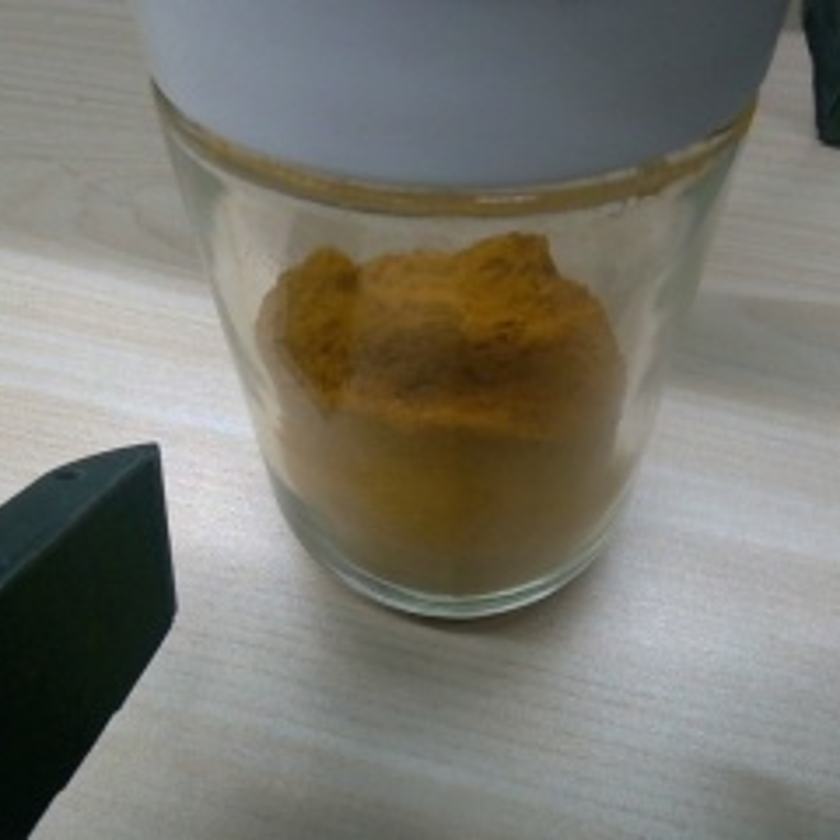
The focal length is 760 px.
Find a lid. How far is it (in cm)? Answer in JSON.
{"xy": [477, 96], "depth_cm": 5.2}
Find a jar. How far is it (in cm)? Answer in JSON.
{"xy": [453, 260], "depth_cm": 6.2}
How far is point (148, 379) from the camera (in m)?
0.155
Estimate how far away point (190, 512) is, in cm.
13.5
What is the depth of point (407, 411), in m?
0.078
